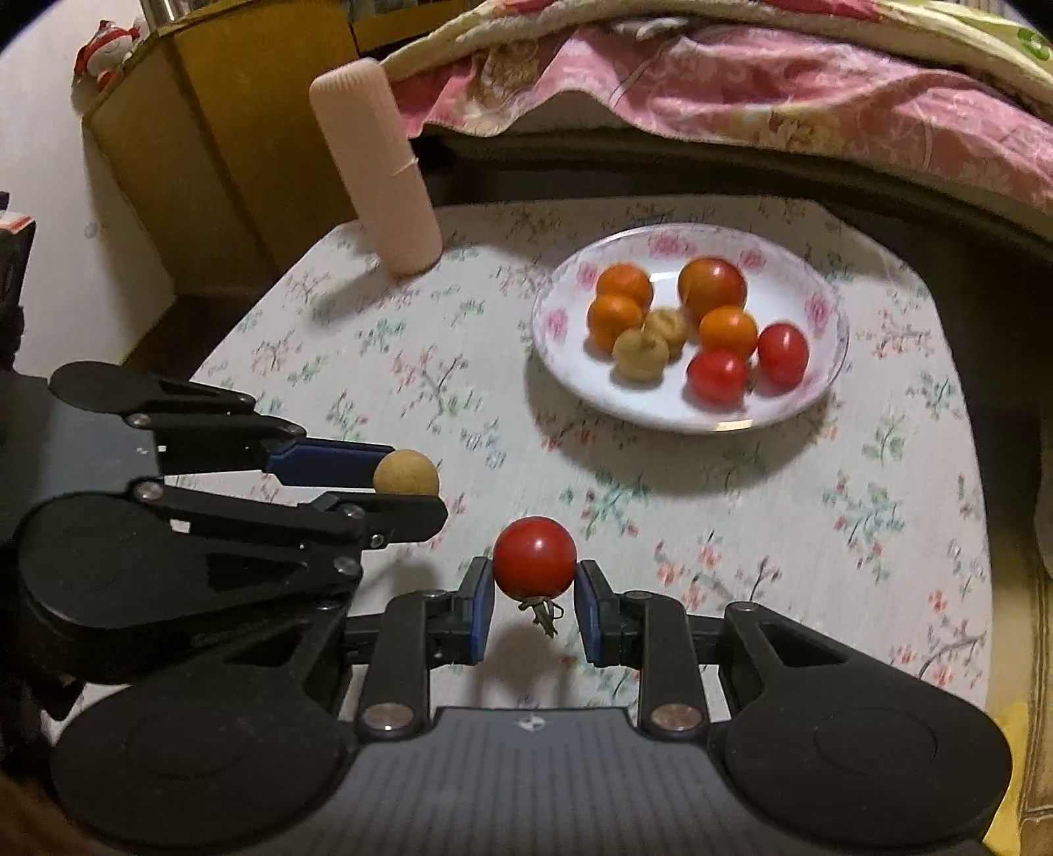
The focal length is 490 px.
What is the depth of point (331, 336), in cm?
35.7
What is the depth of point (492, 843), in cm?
3.6
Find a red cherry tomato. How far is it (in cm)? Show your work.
Pixel: (535, 557)
Endpoints: (519, 608), (549, 518)
Span in pixels = √((549 - 519)² + (608 - 518)²) = 95 px
Physical span ≈ 2.8 cm
Distance from the camera = focal length · physical span / span in pixels = 490 · 2.8 / 95 = 14.4 cm
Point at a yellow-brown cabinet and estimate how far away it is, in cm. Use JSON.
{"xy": [218, 152], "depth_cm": 50.3}
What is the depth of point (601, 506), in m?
0.232
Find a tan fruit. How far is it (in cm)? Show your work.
Pixel: (405, 473)
Endpoints: (375, 471), (438, 473)
Span in pixels = √((438 - 375)² + (473 - 471)²) = 63 px
Physical span ≈ 2.4 cm
Distance from the camera = focal length · physical span / span in pixels = 490 · 2.4 / 63 = 18.7 cm
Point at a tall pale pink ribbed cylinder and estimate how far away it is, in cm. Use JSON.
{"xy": [379, 165], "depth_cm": 30.3}
